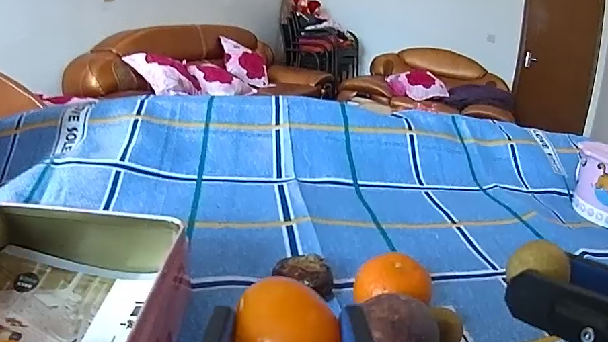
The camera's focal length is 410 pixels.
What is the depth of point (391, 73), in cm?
361.3
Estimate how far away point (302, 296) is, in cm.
11.8
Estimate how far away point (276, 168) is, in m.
0.411
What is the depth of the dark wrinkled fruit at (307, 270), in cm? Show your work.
Physical span ≈ 3.3 cm
Edges: (282, 259), (332, 281)
Span in the image = √((332 − 282)² + (281 − 259)²) = 55 px
Distance from the camera = focal length × physical span / span in the image = 410 × 3.3 / 55 = 24.6 cm
